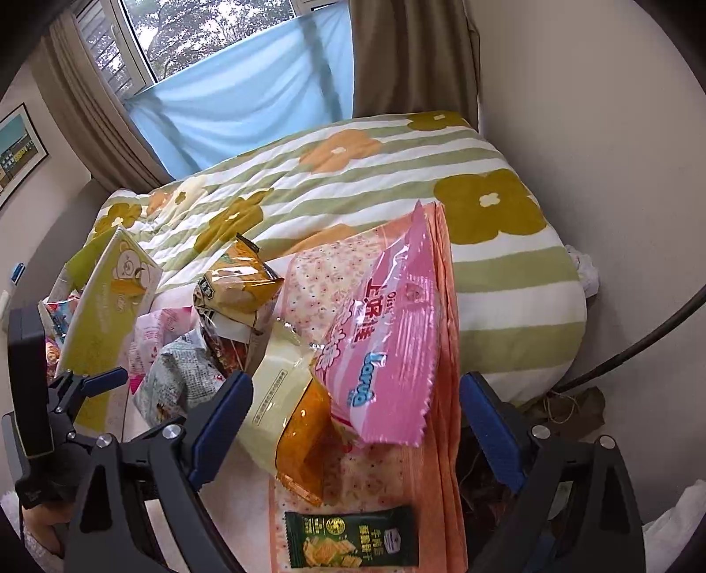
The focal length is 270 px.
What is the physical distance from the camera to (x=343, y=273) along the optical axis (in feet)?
0.902

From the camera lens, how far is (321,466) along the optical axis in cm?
16.2

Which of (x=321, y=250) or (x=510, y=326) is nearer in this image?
(x=321, y=250)

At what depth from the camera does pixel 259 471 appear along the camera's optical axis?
0.182 metres

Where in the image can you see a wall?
(596,132)

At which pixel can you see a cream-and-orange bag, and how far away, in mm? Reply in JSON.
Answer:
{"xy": [287, 397], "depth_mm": 164}

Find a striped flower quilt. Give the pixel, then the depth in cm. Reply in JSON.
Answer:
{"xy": [375, 185], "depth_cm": 63.1}

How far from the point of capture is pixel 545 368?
358 millimetres

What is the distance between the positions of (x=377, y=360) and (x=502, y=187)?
597mm

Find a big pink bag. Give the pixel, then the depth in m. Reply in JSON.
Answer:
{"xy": [384, 335], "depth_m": 0.109}

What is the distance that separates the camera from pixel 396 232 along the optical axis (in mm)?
287

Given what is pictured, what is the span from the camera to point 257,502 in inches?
6.55

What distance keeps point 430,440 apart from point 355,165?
2.455 ft

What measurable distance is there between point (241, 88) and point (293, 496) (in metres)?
1.479

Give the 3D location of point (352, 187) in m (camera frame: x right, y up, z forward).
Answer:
(-0.002, 0.295, 0.654)

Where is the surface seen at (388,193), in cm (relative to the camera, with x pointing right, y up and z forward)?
(8.5, 25.5, 60.0)

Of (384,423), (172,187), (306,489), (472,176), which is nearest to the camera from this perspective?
(384,423)

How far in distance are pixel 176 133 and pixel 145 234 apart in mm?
654

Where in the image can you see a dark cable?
(634, 348)

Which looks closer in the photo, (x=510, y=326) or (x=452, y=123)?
(x=510, y=326)

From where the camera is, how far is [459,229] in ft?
1.609

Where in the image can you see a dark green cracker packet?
(349, 542)

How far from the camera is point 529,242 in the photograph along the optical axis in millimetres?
415
